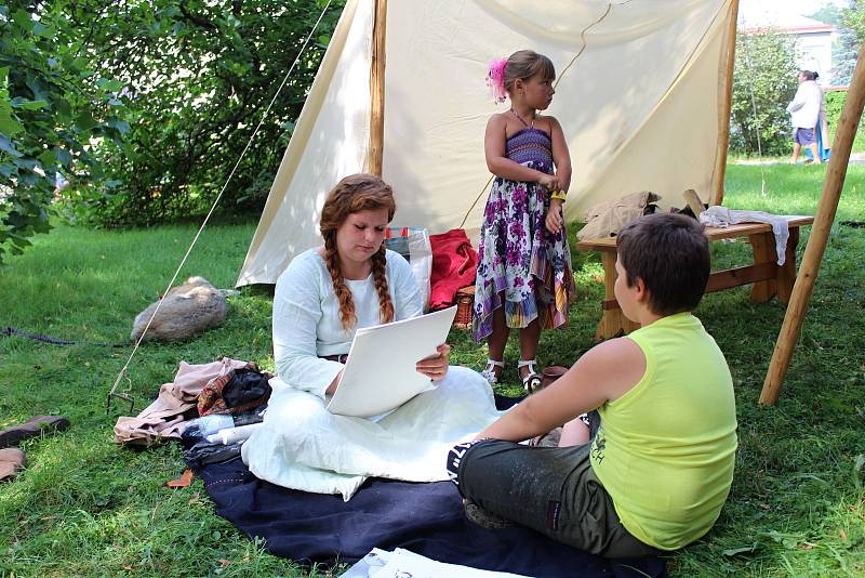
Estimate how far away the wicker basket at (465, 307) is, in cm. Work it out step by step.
Edges: (466, 286), (462, 329)
Real size ≈ 25.4 cm
Size in pixels = √((466 − 462)² + (329 − 286)²) = 43 px
Focal length ≈ 780 px
Distance = focal length × real size ÷ size in pixels = 780 × 25.4 ÷ 43 = 460.7 cm
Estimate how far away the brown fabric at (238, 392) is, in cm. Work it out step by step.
Edges: (197, 402), (271, 387)
Real size ≈ 31.7 cm
Size in pixels = √((271 − 197)² + (402 − 387)²) = 76 px
Distance = focal length × real size ÷ size in pixels = 780 × 31.7 ÷ 76 = 325.3 cm
